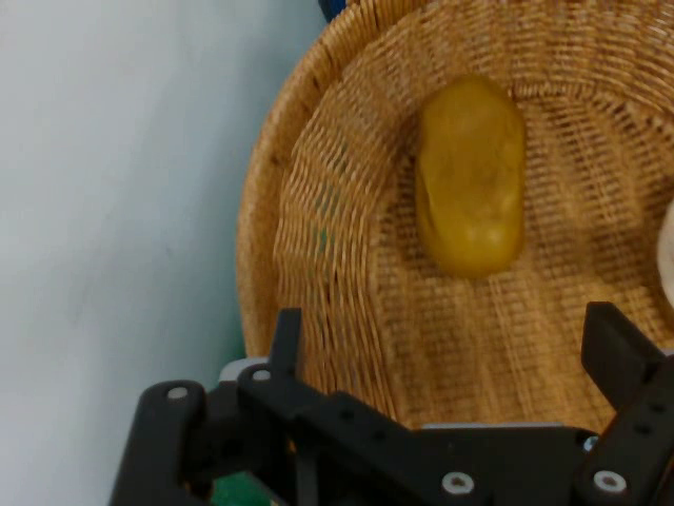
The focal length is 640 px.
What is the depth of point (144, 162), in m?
0.40
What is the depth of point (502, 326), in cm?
29.0
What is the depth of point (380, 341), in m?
0.30
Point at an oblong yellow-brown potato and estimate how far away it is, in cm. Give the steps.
Location: (472, 178)
Edge pixels: (470, 74), (470, 278)
Apparent size = 278 − 74 = 204 px
Real size ≈ 8.8 cm
Distance = focal length × real size ÷ apparent size = 640 × 8.8 ÷ 204 = 27.6 cm
